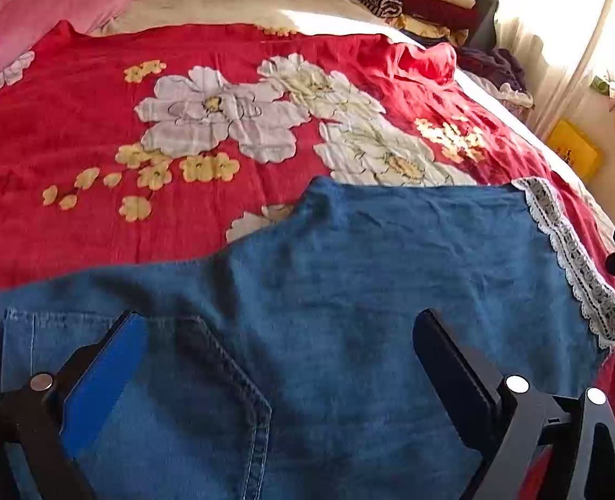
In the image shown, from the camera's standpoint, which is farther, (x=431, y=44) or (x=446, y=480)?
(x=431, y=44)

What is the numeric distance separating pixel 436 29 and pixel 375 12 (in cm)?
40.0

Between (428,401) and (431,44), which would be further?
(431,44)

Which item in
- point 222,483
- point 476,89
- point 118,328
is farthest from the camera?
point 476,89

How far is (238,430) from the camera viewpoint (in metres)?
0.130

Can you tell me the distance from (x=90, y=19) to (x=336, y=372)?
73.7 cm

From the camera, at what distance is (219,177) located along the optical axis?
229mm

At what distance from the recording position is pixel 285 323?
0.535 ft

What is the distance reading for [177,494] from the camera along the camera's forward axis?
100 mm

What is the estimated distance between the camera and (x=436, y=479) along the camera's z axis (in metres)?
0.134

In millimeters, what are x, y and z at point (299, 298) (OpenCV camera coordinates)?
(-4, 25, 173)

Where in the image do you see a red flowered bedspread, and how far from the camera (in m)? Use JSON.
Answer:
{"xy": [63, 150], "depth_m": 0.210}

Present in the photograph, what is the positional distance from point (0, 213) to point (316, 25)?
0.784 meters

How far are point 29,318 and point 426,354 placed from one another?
0.160m

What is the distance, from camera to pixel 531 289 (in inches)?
8.89

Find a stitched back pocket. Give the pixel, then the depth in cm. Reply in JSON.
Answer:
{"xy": [191, 423], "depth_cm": 12.6}

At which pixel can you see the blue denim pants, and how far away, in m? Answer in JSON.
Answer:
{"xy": [331, 311], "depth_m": 0.175}

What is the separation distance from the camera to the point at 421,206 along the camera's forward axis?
24.6cm

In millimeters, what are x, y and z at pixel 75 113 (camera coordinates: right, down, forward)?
(-210, -122, 228)

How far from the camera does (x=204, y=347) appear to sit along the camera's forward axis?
142mm
